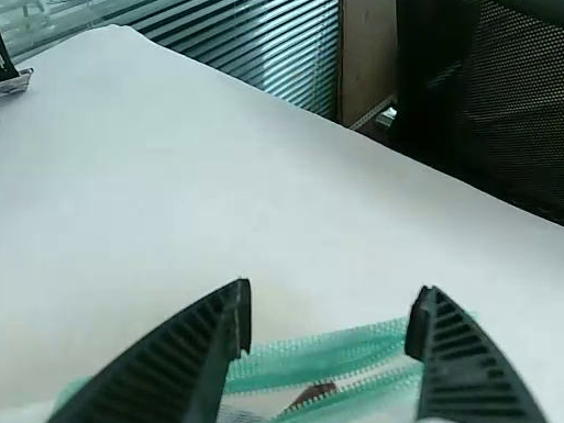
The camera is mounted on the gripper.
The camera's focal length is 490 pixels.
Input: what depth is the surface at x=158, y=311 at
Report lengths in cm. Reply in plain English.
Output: The distance between the lens and the surface at x=158, y=311 is 39.5 cm.
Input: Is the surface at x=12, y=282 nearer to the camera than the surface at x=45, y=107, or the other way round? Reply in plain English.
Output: Looking at the surface at x=45, y=107 and the surface at x=12, y=282, the camera sits closer to the surface at x=12, y=282.
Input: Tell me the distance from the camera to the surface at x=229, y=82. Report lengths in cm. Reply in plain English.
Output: In camera coordinates, the surface at x=229, y=82 has a depth of 63.6 cm.
